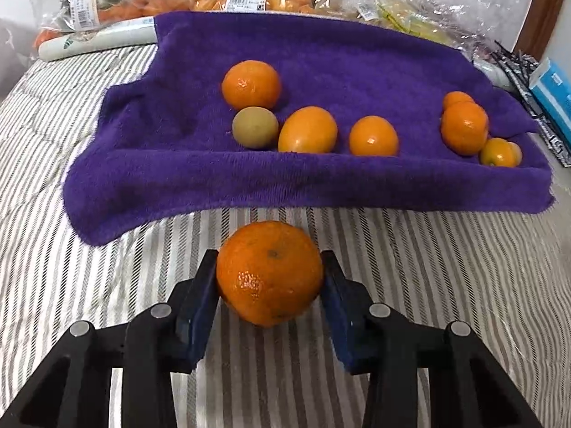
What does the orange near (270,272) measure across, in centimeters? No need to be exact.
For the orange near (270,272), the width is 4 cm.
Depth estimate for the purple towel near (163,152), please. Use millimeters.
In this image, the depth of the purple towel near (163,152) is roughly 127 mm.
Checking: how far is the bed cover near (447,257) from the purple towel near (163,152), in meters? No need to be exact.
The real-world distance between the bed cover near (447,257) and the purple towel near (163,152) is approximately 0.17 m.
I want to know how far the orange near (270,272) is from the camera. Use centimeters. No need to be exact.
The distance between the lens and the orange near (270,272) is 9 cm.
